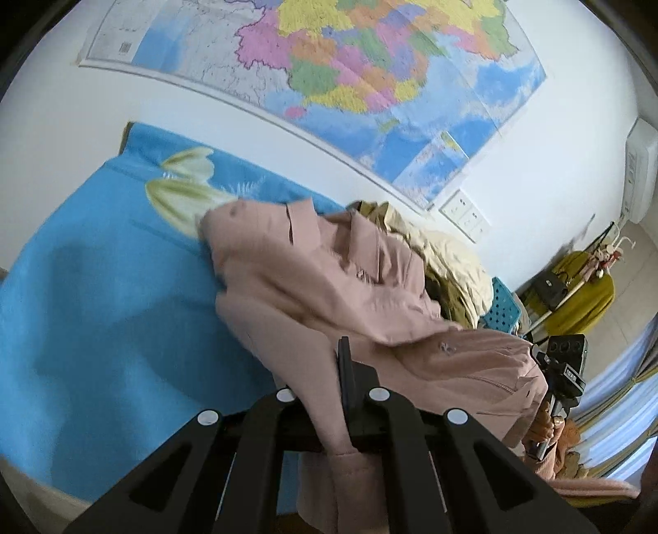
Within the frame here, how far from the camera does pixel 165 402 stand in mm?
168

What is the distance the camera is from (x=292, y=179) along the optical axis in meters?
0.501

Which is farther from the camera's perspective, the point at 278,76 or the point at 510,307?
the point at 510,307

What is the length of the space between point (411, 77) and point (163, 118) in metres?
0.487

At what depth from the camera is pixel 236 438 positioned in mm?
66

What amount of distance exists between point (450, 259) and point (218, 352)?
0.600 metres

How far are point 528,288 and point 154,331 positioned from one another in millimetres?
1646

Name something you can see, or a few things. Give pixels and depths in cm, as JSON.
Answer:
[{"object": "colored map", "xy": [350, 74], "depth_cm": 35.1}]

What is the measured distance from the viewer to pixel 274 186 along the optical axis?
1.598 ft

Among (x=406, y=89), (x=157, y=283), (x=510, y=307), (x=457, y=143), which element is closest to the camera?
(x=157, y=283)

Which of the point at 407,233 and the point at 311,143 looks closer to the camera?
the point at 311,143

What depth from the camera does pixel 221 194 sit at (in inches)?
15.97

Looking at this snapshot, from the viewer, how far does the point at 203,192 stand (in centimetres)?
37.9

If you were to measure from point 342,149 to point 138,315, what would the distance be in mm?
468

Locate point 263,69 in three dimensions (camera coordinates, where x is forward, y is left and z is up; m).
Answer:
(0.310, 0.118, 0.365)

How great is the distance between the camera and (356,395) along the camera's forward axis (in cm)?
8.7

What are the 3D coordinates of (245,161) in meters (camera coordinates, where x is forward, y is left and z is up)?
(0.437, 0.170, 0.233)

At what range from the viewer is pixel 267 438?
0.061 metres
